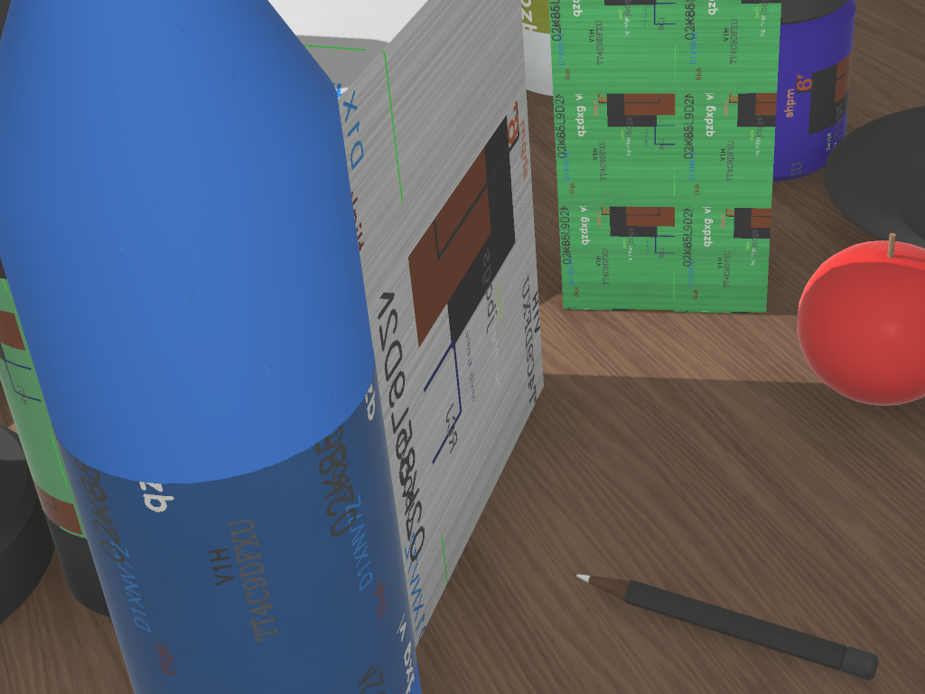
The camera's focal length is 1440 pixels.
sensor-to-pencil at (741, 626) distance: 0.501 meters.
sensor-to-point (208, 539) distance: 0.367 meters.
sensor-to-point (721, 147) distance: 0.622 meters.
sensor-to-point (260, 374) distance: 0.344 meters.
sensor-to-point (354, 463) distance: 0.381 meters.
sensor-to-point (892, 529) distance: 0.545 meters.
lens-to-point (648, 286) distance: 0.668 meters.
